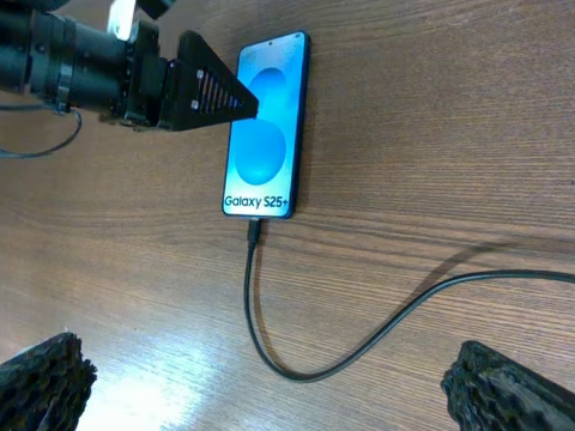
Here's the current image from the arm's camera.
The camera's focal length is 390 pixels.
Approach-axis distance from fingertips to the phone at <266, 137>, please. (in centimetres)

It's 26.0 centimetres.

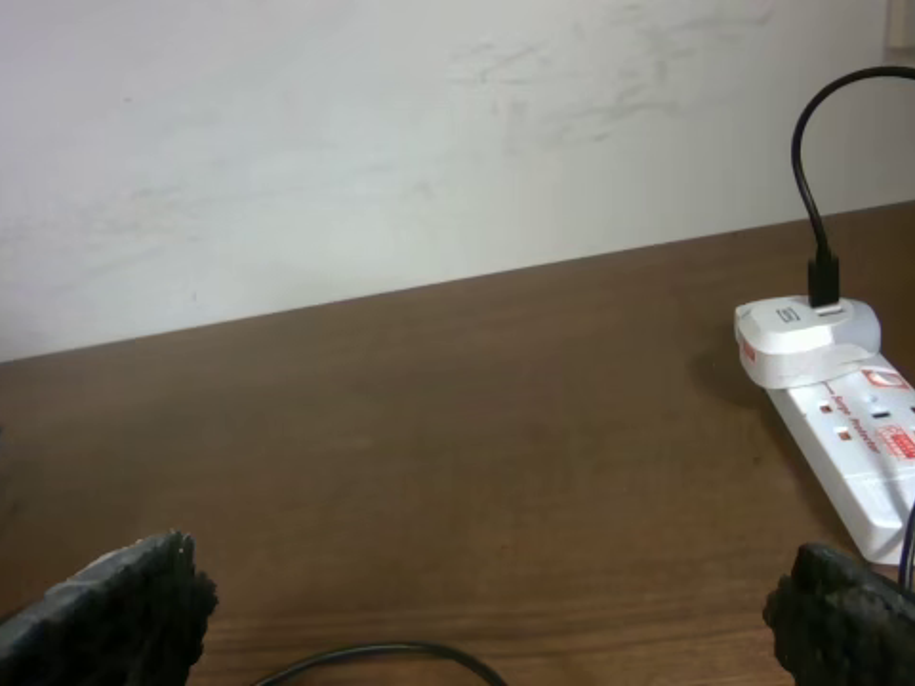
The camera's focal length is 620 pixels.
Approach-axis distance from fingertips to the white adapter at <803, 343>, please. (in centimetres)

It's 23.0 centimetres.

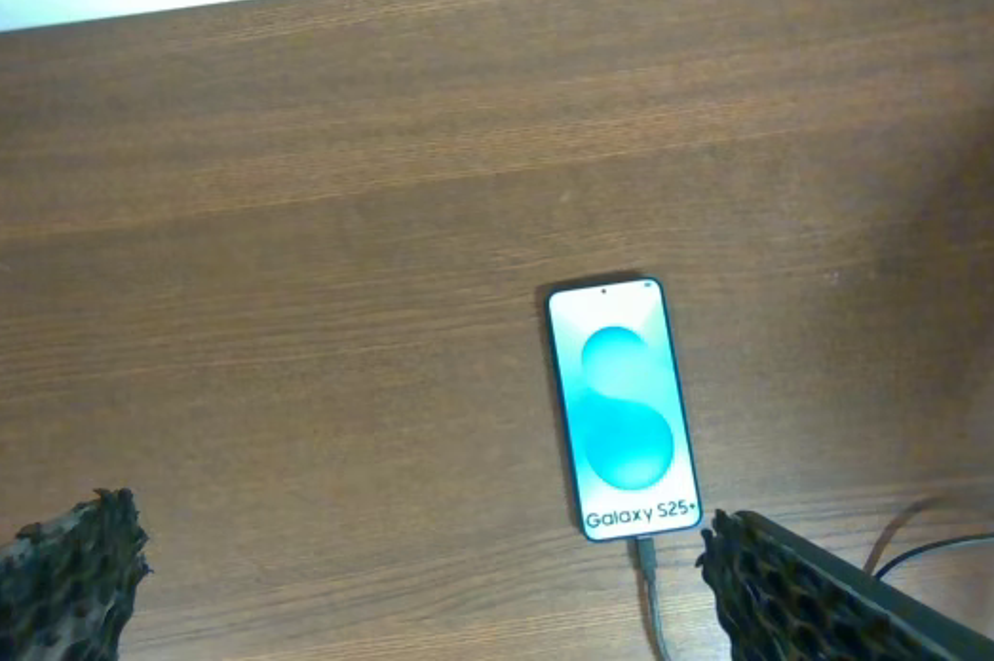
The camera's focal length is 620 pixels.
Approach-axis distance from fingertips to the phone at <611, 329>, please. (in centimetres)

It's 28.1 centimetres.

